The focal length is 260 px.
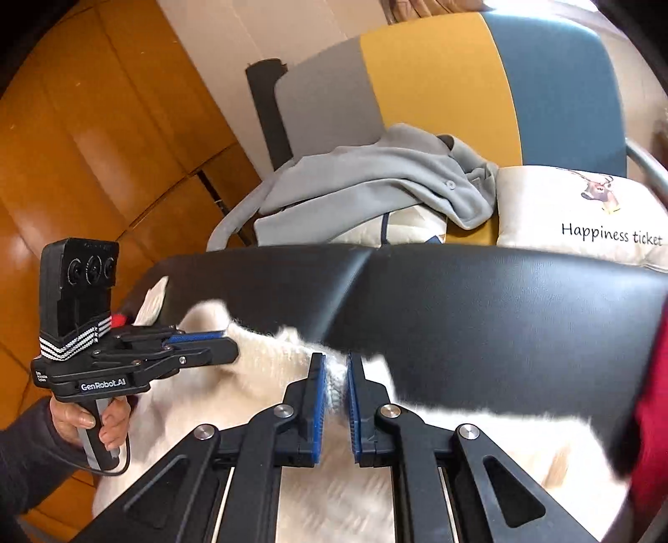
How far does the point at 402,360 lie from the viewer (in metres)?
0.19

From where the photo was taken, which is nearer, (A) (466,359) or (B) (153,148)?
(A) (466,359)

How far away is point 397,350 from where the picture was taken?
0.653ft

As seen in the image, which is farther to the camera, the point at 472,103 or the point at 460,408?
the point at 472,103

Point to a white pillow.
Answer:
[584,213]

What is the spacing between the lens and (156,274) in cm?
65.7

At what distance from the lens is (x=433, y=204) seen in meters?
0.48

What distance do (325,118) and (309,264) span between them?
0.64m

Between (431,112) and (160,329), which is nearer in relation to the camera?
(160,329)

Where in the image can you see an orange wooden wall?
(83, 138)

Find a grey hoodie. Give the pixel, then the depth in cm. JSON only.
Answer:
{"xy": [375, 179], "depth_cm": 52.2}

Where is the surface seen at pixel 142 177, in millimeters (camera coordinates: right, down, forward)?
(-818, -474, 779)

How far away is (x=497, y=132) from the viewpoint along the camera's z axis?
0.47 metres

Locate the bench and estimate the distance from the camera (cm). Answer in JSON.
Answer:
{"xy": [501, 309], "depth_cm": 18.0}

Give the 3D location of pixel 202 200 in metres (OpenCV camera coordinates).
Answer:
(-0.621, -0.414, 1.037)

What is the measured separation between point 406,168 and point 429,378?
472 millimetres

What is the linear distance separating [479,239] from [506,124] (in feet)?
1.10

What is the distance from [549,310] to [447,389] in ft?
0.36

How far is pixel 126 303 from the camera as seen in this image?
25.21 inches

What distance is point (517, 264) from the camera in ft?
0.65

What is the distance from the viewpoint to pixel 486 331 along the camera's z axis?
175mm
